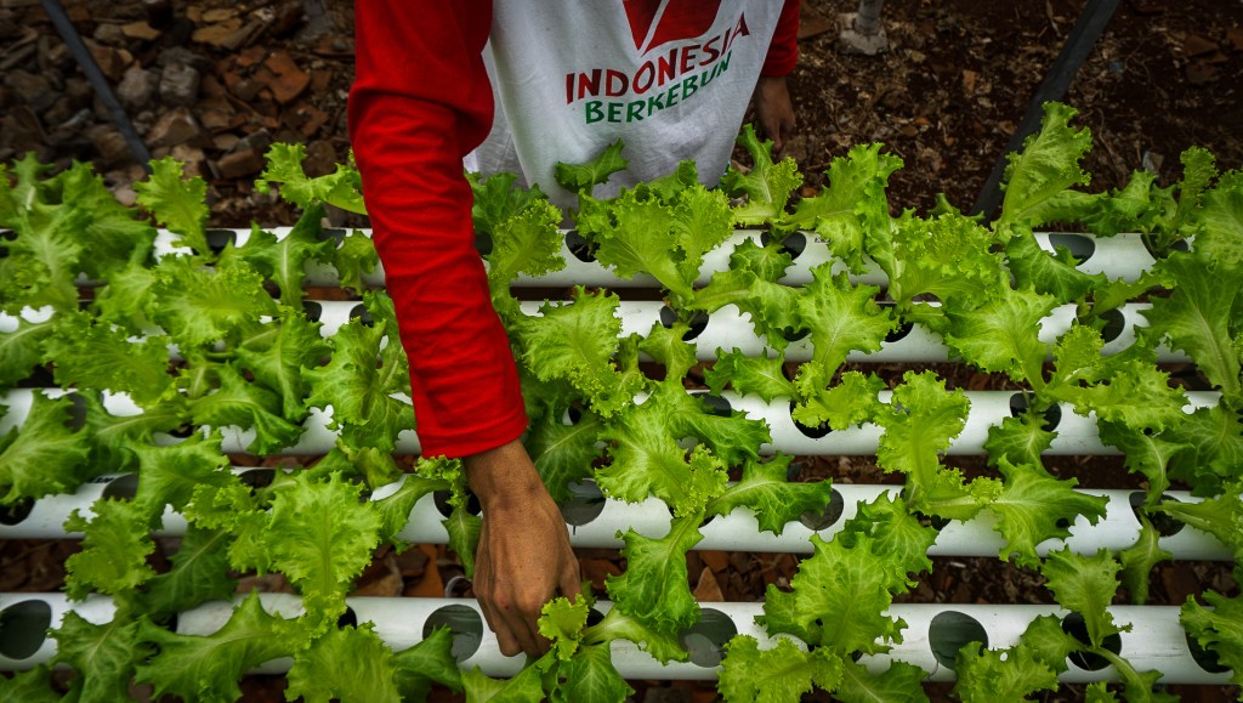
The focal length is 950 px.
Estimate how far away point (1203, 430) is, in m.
0.888
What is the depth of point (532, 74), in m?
0.932
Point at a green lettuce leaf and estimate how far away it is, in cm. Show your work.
Pixel: (219, 653)
Edges: (136, 679), (306, 625)
Size in the image = sqrt((306 - 136)**2 + (679 - 625)**2) = 178 px
Real size ~ 15.0 cm
Depth = focal length * real size / size in the image = 950 * 15.0 / 178 = 80.1 cm
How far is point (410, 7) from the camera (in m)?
0.689
